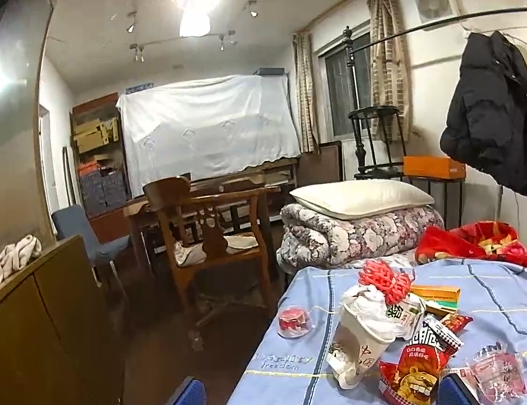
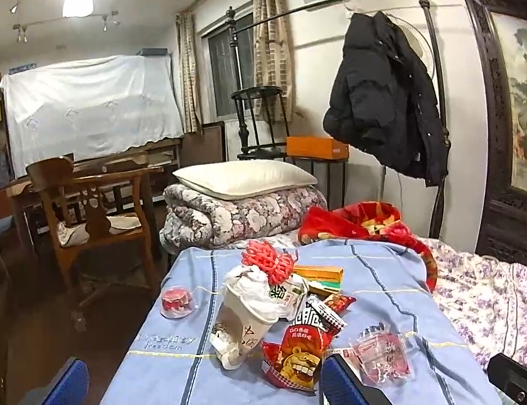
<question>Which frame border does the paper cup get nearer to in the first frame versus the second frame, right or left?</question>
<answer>right</answer>
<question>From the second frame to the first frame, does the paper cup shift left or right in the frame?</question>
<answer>right</answer>
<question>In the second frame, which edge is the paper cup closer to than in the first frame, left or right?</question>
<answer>left</answer>
